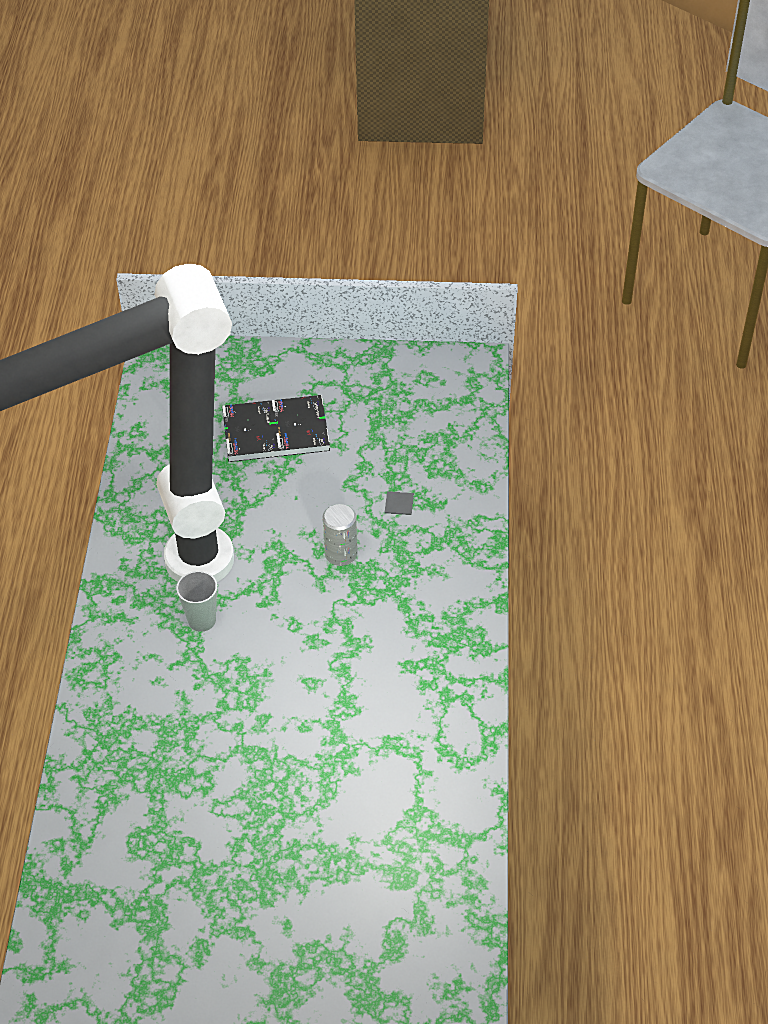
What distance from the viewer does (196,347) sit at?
9.645ft

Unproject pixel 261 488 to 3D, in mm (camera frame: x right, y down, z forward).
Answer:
(-254, -49, 3581)

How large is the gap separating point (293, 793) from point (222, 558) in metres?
0.538

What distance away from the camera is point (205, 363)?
300.3cm

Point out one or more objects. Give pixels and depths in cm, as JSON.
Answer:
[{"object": "tile", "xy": [399, 503], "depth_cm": 354.7}, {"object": "cup", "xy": [198, 599], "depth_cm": 335.9}]

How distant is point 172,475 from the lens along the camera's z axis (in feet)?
10.598

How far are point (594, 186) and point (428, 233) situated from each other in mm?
537

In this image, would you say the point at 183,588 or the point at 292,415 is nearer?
the point at 183,588

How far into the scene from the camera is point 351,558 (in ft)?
11.286

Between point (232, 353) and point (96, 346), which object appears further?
point (232, 353)

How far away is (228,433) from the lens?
3.655m

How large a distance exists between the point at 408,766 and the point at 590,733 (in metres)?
0.867

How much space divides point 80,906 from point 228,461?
1039 mm

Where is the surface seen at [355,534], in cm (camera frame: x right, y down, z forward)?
(-5.6, 4.4, 340.2)

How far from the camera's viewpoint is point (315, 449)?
3.638 m

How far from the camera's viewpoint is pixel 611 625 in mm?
4101

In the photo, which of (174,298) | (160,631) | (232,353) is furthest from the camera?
(232,353)

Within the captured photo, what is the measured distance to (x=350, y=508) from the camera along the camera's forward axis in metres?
3.386
